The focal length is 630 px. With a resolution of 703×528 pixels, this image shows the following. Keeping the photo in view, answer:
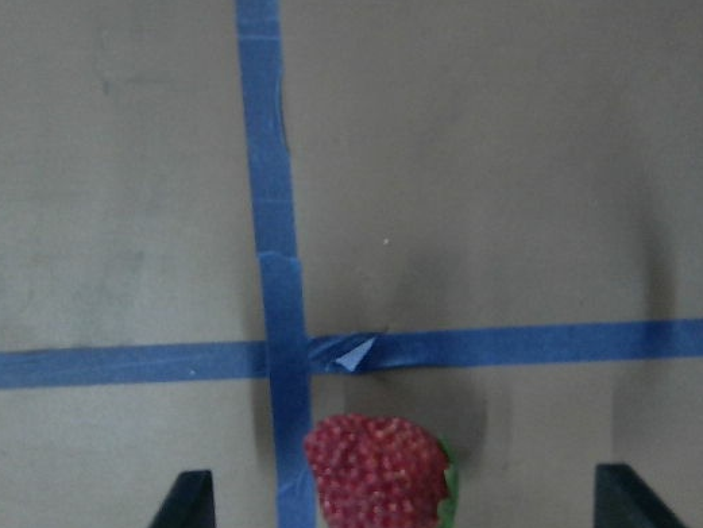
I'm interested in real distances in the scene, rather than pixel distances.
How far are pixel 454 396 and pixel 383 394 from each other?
18mm

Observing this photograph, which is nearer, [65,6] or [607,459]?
[65,6]

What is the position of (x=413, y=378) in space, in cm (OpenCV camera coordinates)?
(1.6, 2.9, 16.0)

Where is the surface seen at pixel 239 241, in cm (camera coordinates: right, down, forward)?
(-2.8, -0.6, 15.4)

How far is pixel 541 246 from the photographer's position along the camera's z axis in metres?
0.154

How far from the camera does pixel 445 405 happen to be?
0.162 meters

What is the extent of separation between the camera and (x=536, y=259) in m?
0.154

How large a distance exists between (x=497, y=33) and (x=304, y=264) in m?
0.071

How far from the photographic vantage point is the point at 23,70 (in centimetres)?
14.7

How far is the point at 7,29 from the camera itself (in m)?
0.145

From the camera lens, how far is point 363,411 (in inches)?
6.39

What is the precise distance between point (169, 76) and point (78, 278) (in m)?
0.055

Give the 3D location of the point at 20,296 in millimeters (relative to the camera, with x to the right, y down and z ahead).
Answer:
(-83, 8, 158)

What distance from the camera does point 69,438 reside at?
165 mm

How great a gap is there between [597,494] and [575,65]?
99 mm

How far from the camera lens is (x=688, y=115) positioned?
0.147 m

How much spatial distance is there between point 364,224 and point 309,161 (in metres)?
0.020

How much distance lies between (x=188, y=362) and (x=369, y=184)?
0.212ft

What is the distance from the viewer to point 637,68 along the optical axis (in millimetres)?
145
